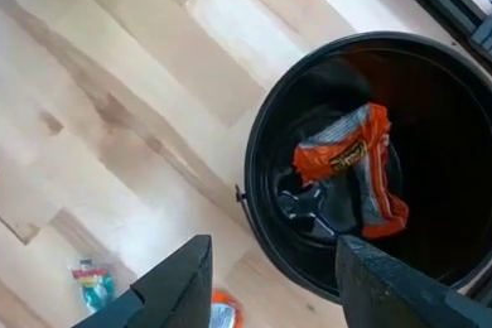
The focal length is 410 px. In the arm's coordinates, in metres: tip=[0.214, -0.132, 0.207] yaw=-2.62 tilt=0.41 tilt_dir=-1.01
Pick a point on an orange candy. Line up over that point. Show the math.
Orange candy: pixel (323, 160)
Going straight down, the gripper lands at: (271, 236)
Offset right in the picture ≈ 0.041 m
Offset up in the picture ≈ 0.050 m
Picture right, in the arm's axes = (cos(yaw), sin(yaw)) = (cos(-2.62), sin(-2.62)) = (-0.867, -0.498)
Picture up, in the arm's axes = (-sin(yaw), cos(yaw)) = (0.498, -0.867)
Move = offset right × picture right + offset up × picture up = 0.041 × (-0.867, -0.498) + 0.050 × (0.498, -0.867) = (-0.011, -0.064) m
Target = tip + move = (0.214, -0.132) + (-0.011, -0.064) = (0.203, -0.196) m
Length of the move = √((-0.011)² + (-0.064)²) = 0.065 m
Lined up to begin with (within 0.02 m)? 0.065 ≥ 0.02, so no
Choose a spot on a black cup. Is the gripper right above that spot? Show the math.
Black cup: pixel (438, 129)
Going straight down, the gripper lands at: (271, 236)
Offset right in the picture ≈ 0.114 m
Offset up in the picture ≈ 0.067 m
Picture right, in the arm's axes = (cos(yaw), sin(yaw)) = (cos(-2.62), sin(-2.62)) = (-0.867, -0.498)
Picture up, in the arm's axes = (-sin(yaw), cos(yaw)) = (0.498, -0.867)
Move = offset right × picture right + offset up × picture up = 0.114 × (-0.867, -0.498) + 0.067 × (0.498, -0.867) = (-0.065, -0.115) m
Target = tip + move = (0.214, -0.132) + (-0.065, -0.115) = (0.149, -0.247) m
Length of the move = √((-0.065)² + (-0.115)²) = 0.132 m
Lined up (within 0.02 m)? 0.132 ≥ 0.02, so no
